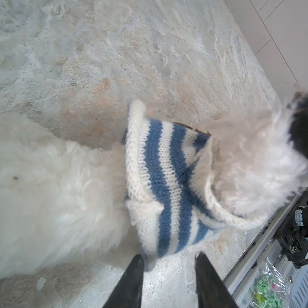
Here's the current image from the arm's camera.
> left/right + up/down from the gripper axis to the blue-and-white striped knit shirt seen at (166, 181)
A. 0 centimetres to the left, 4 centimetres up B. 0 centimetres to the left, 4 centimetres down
A
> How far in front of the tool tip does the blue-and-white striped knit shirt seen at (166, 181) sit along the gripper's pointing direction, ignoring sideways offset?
2 centimetres.
